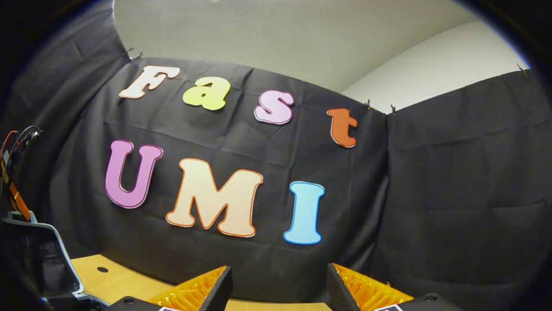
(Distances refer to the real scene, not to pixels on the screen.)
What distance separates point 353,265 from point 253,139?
2.781ft

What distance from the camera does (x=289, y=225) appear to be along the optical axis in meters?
0.713

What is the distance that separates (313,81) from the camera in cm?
251.3

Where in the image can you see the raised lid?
(40, 255)

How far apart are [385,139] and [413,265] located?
85.8cm

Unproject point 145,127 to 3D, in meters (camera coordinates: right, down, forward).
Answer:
(-0.559, -0.160, 0.671)

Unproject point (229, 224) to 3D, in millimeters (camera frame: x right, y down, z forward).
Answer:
(-181, 289, 656)

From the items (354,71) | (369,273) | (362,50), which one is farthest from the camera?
(354,71)

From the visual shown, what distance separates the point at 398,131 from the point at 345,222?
2.515ft

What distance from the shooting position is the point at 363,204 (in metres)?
0.845

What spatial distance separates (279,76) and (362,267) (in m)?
1.308

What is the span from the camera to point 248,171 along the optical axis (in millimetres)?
761

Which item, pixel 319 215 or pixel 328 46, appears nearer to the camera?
pixel 319 215

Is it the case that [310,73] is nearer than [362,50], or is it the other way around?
[362,50]

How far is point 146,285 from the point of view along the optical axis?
44.0 centimetres

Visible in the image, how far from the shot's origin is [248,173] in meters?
0.756

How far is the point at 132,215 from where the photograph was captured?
537 mm

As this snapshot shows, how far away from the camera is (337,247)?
72.6cm
